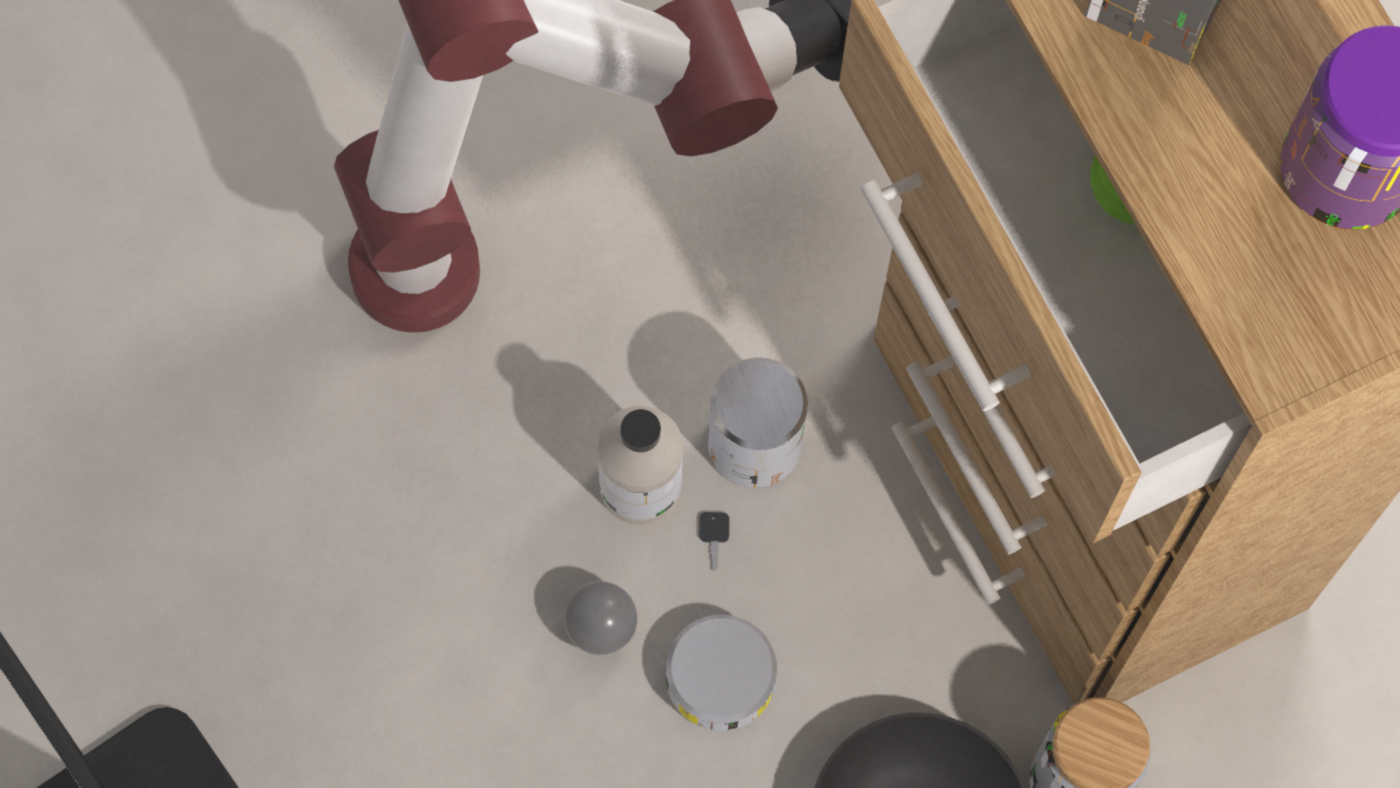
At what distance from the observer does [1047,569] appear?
2466 mm

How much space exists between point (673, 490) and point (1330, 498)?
57.9cm

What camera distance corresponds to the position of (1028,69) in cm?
210.6

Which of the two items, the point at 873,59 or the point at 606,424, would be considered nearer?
the point at 873,59

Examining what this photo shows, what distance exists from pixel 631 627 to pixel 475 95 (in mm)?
454

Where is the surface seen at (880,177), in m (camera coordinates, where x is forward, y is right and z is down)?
(2.712, 0.147, -0.176)

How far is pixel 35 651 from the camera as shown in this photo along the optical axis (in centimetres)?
257.6

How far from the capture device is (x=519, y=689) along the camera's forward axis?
101.36 inches

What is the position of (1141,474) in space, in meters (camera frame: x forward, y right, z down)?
(1.915, 0.253, 0.046)

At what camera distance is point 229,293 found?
267.1 cm

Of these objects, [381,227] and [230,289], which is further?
[230,289]

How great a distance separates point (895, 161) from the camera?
2050 mm

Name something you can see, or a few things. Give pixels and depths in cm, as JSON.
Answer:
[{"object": "can", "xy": [757, 422], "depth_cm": 253.0}, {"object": "key", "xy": [714, 532], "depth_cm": 261.3}]

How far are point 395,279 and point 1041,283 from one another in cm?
71.1

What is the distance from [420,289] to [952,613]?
19.24 inches

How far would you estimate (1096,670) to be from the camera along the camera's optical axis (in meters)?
2.47

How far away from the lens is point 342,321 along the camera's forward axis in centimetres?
266.5
